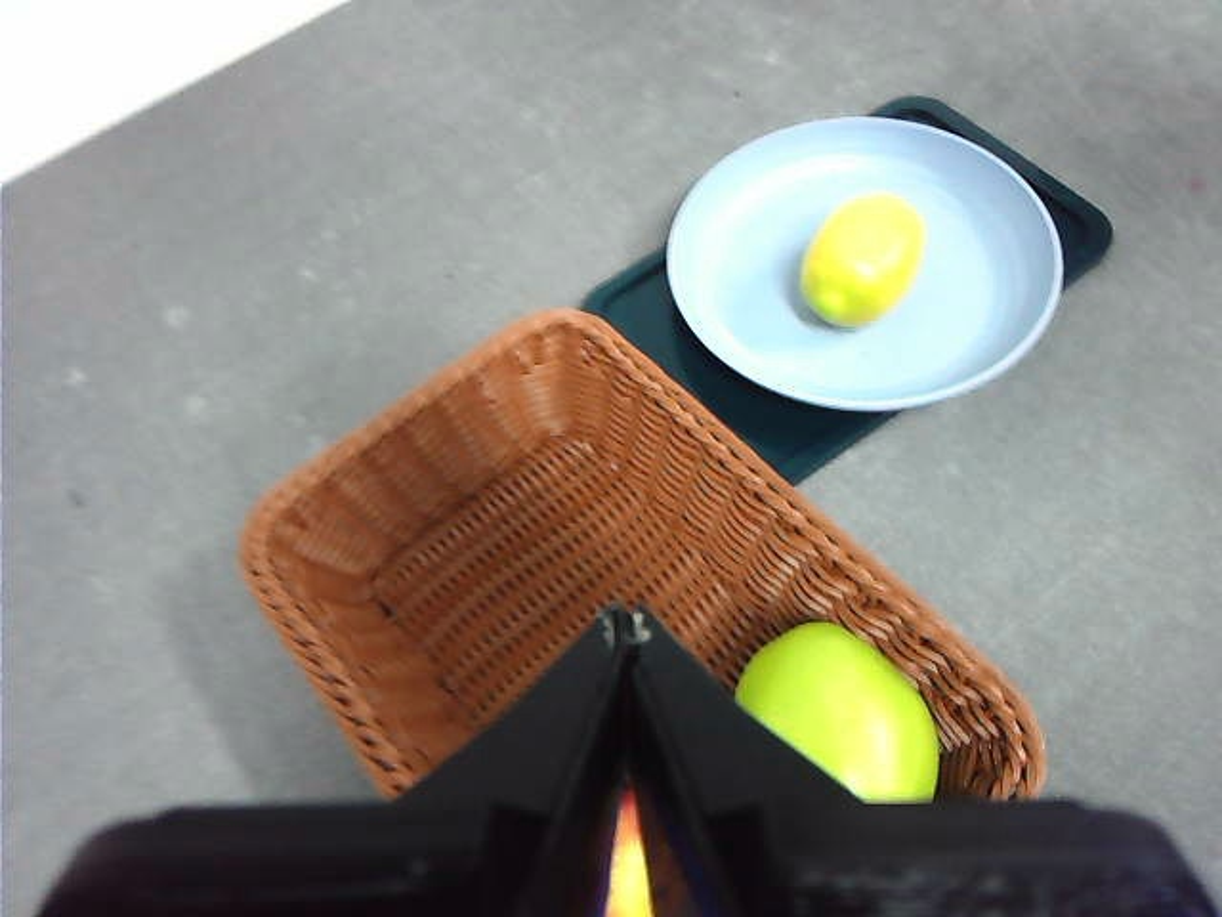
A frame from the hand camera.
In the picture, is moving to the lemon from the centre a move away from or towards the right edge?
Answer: towards
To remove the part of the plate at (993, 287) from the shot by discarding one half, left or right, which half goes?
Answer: right
